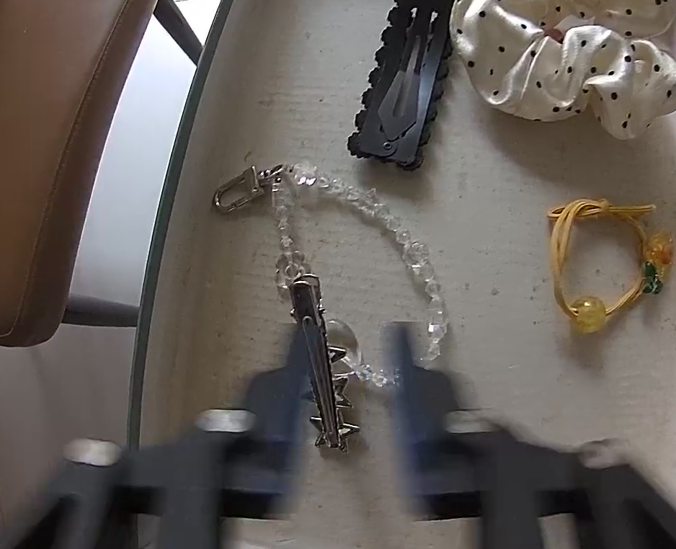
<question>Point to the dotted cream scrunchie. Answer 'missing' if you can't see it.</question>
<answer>[564, 47]</answer>
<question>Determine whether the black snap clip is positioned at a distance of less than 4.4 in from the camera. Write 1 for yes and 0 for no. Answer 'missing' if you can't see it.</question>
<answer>0</answer>
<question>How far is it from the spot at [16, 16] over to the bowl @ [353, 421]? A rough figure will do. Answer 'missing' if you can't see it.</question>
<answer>missing</answer>
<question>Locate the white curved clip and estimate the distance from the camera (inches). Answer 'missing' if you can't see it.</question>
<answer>missing</answer>
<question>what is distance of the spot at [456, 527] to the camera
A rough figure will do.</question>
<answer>6 in</answer>
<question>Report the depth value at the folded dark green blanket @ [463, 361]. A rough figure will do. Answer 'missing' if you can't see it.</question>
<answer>missing</answer>
